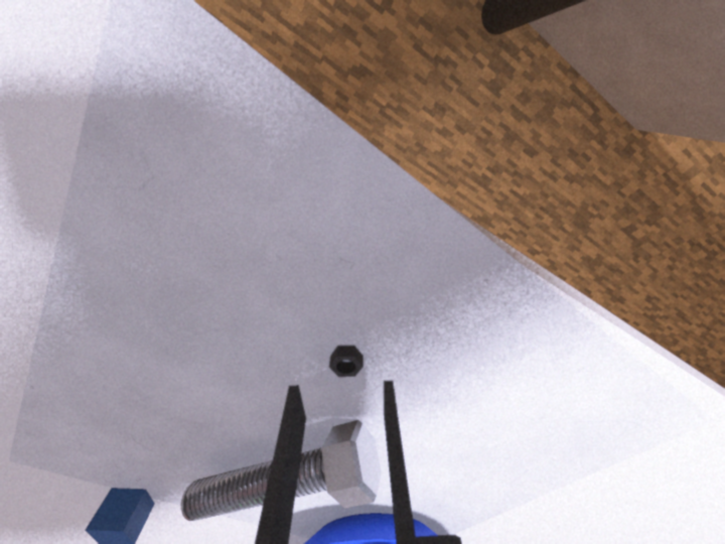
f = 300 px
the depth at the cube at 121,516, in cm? 18.6 cm.
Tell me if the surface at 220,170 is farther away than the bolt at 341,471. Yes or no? No.
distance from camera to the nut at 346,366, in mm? 133 mm.
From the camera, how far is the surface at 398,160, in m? 0.891 m.
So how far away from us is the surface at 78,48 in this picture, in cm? 7.5 cm.
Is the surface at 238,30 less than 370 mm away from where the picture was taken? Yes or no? No.
